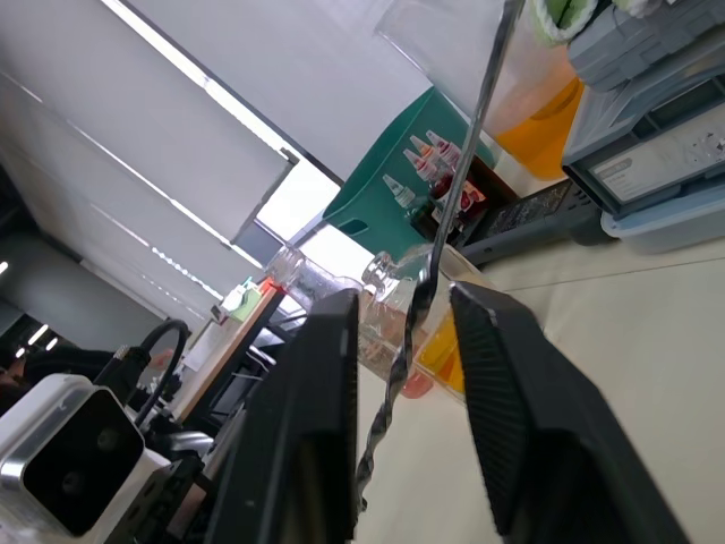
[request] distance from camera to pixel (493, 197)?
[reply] 21.0 inches.
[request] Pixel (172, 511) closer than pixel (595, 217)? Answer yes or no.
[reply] Yes.
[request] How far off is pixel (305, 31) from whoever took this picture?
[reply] 42.3 inches.
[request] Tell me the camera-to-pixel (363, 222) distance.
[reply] 25.9 inches.
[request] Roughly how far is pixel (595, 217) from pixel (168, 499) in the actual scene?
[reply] 13.5 inches.
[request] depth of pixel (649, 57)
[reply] 11.0 inches.
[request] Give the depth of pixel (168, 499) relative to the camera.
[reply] 6.5 inches.
